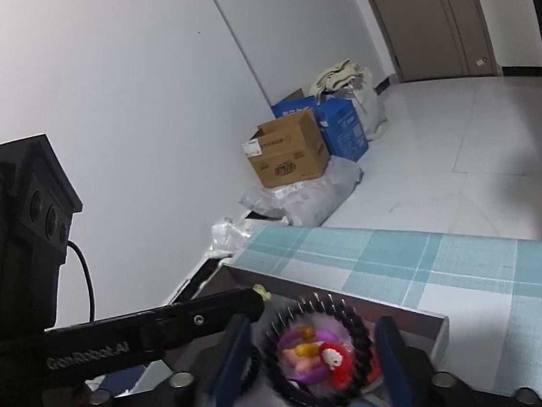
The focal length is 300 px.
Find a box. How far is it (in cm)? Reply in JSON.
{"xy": [286, 151], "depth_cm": 103.2}
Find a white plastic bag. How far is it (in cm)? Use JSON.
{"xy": [307, 203], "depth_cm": 101.6}
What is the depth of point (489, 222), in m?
0.77
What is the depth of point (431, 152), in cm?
116.3
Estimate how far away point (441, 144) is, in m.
1.18
